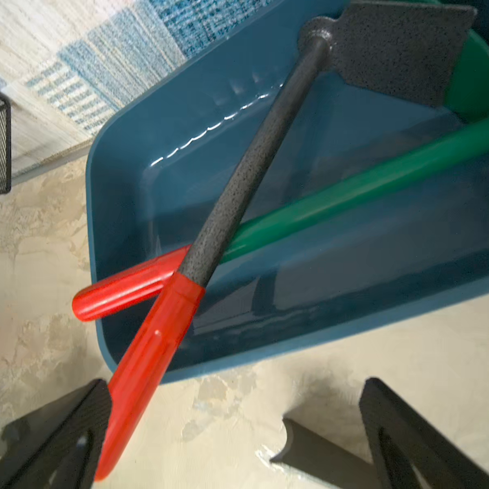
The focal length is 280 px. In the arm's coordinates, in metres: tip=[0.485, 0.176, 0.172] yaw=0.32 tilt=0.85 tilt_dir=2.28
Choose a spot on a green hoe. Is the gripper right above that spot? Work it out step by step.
Green hoe: at (355, 186)
Spot straight below the gripper: (310, 361)
Gap right in the picture ≈ 0.049 m
Gap up in the picture ≈ 0.113 m
Picture right, in the arm's axes = (cos(yaw), sin(yaw)) = (cos(0.32), sin(0.32)) = (0.949, 0.315)
Picture up, in the arm's axes = (-sin(yaw), cos(yaw)) = (-0.315, 0.949)
Move = gap right · picture right + gap up · picture up = 0.049 · (0.949, 0.315) + 0.113 · (-0.315, 0.949) = (0.011, 0.123) m
Goal = tip + move = (0.485, 0.176) + (0.011, 0.123) = (0.496, 0.299) m
Length of the move = √(0.011² + 0.123²) = 0.123 m
Lined up (within 0.02 m)? 0.123 ≥ 0.02, so no
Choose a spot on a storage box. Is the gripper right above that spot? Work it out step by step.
Storage box: at (186, 139)
Spot straight below the gripper: (310, 361)
Gap right in the picture ≈ -0.119 m
Gap up in the picture ≈ 0.220 m
Picture right, in the arm's axes = (cos(yaw), sin(yaw)) = (cos(0.32), sin(0.32)) = (0.949, 0.315)
Picture up, in the arm's axes = (-sin(yaw), cos(yaw)) = (-0.315, 0.949)
Move = gap right · picture right + gap up · picture up = -0.119 · (0.949, 0.315) + 0.220 · (-0.315, 0.949) = (-0.182, 0.171) m
Goal = tip + move = (0.485, 0.176) + (-0.182, 0.171) = (0.303, 0.347) m
Length of the move = √((-0.182)² + 0.171²) = 0.250 m
Lined up (within 0.02 m)? 0.250 ≥ 0.02, so no
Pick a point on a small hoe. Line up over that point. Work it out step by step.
Small hoe: at (254, 161)
Spot straight below the gripper: (310, 361)
Gap right in the picture ≈ -0.017 m
Gap up in the picture ≈ 0.133 m
Picture right, in the arm's axes = (cos(yaw), sin(yaw)) = (cos(0.32), sin(0.32)) = (0.949, 0.315)
Picture up, in the arm's axes = (-sin(yaw), cos(yaw)) = (-0.315, 0.949)
Move = gap right · picture right + gap up · picture up = -0.017 · (0.949, 0.315) + 0.133 · (-0.315, 0.949) = (-0.058, 0.121) m
Goal = tip + move = (0.485, 0.176) + (-0.058, 0.121) = (0.427, 0.297) m
Length of the move = √((-0.058)² + 0.121²) = 0.134 m
Already lined up (within 0.02 m)? 0.134 ≥ 0.02, so no
